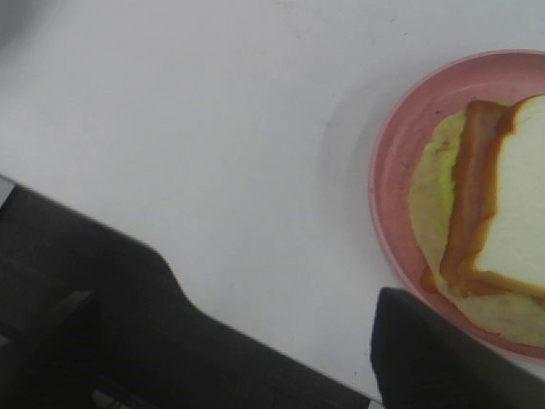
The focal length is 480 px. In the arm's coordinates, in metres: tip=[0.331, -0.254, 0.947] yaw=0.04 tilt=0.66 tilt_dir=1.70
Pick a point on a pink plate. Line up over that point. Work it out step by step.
Pink plate: at (499, 75)
Where the gripper would land: (250, 336)
Error right in the image: about 0.181 m
Error up in the image: about 0.182 m
Image right, in the arm's axes = (cos(yaw), sin(yaw)) = (cos(0.04), sin(0.04)) = (0.999, 0.040)
Image up, in the arm's axes = (-sin(yaw), cos(yaw)) = (-0.040, 0.999)
Move = error right * image right + error up * image up = 0.181 * (0.999, 0.040) + 0.182 * (-0.040, 0.999) = (0.174, 0.189) m
Goal = tip + move = (0.331, -0.254) + (0.174, 0.189) = (0.505, -0.065) m
Length of the move = sqrt(0.174^2 + 0.189^2) = 0.257 m
Already lined up (within 0.02 m)? 0.257 >= 0.02, so no
